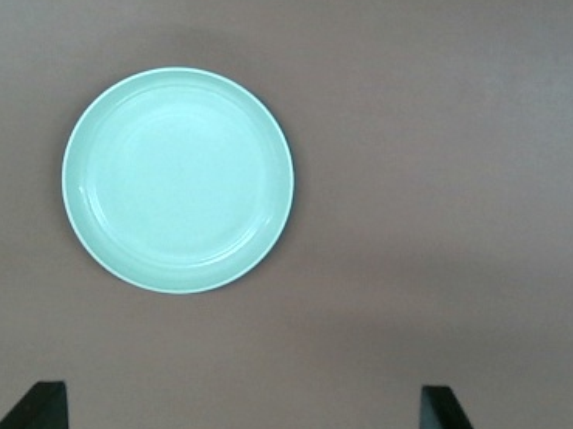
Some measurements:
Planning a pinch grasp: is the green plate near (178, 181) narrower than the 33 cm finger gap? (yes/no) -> Yes
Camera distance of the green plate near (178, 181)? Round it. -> About 54 cm
